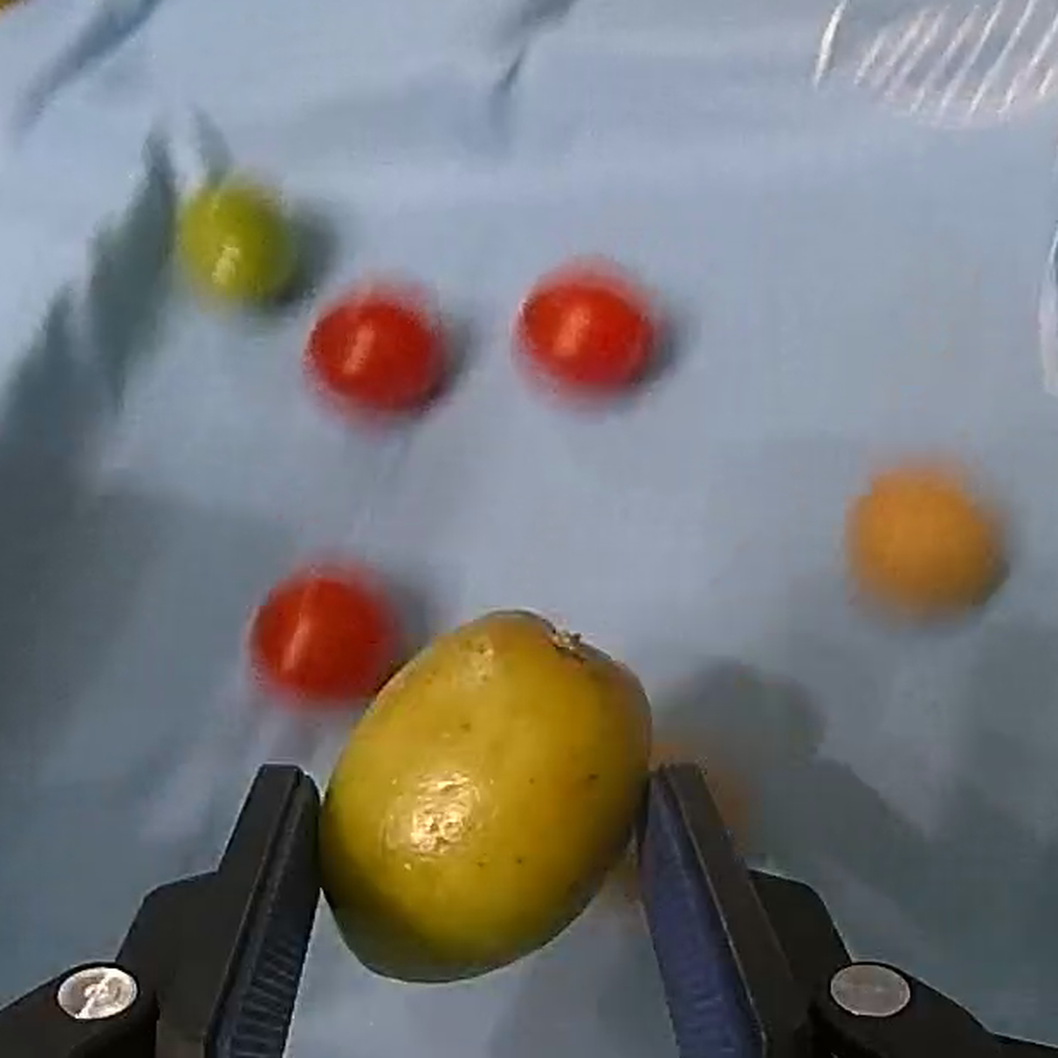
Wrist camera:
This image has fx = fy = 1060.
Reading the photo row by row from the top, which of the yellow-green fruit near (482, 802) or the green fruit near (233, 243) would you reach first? The green fruit
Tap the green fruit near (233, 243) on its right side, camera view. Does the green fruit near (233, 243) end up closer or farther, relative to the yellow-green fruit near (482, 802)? Farther
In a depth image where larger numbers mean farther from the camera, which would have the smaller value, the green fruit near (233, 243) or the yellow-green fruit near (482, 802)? The yellow-green fruit
